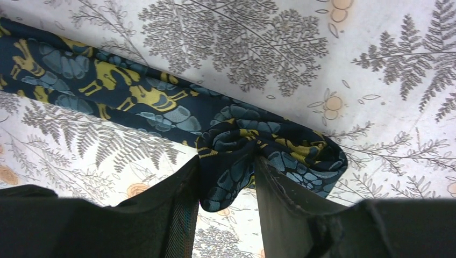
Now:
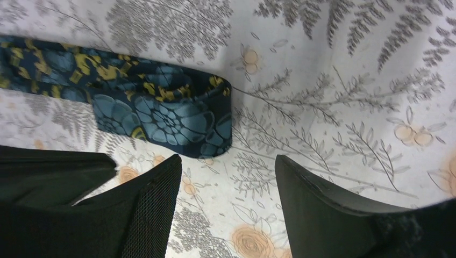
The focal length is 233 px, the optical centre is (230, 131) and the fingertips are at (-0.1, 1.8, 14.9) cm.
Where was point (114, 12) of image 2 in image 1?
[153, 10]
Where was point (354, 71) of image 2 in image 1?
[434, 135]
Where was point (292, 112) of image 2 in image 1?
[360, 159]
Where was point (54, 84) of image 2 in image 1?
[43, 87]
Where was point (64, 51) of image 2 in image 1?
[73, 53]
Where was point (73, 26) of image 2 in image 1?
[78, 10]
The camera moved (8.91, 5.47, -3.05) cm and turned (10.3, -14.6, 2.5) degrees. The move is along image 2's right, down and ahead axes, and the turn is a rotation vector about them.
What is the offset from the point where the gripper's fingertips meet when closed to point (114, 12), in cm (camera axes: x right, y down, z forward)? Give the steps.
Same point in image 1: (153, 10)
Lens distortion: small
Without the rotation = (153, 10) rotated by (-10.3, 14.6, -2.5) degrees = (214, 65)
Shift in x = 214 − 114 = 100 px
Pixels from centre = 214 − 230 = -16 px
Depth = (focal length × move right − pixels from centre × move ahead) / shift = (233 × 8.91 − (-16) × (-3.05)) / 100 = (2076.03 − 48.8) / 100 = 2027.23 / 100 = 20.3 cm
Right of the camera ≈ -10.2 cm
Down from the camera ≈ -10.5 cm
Offset = (right, down, depth) − fingertips = (-10.2, -10.5, 20.3) − (-0.1, 1.8, 14.9) = (-10.1, -12.3, 5.4) cm
Between the fingers? no
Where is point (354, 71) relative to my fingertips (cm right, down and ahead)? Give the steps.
Same point in image 1: (434, 135)
Lens distortion: small
Without the rotation = (434, 135) rotated by (-10.3, 14.6, -2.5) degrees = (580, 173)
Shift in x = 580 − 354 = 226 px
Pixels from centre = 580 − 230 = 350 px
Depth = (focal length × move right − pixels from centre × move ahead) / shift = (233 × 8.91 − 350 × (-3.05)) / 226 = (2076.03 − (-1067.5)) / 226 = 3143.53 / 226 = 13.9 cm
Right of the camera = (x − centre x) × depth / focal length = (354 − 230) × 13.9 / 233 = 7.4 cm
Down from the camera = (y − centre y) × depth / focal length = (71 − 131) × 13.9 / 233 = -3.6 cm
Offset = (right, down, depth) − fingertips = (7.4, -3.6, 13.9) − (-0.1, 1.8, 14.9) = (7.5, -5.4, -1.0) cm
Between the fingers? no
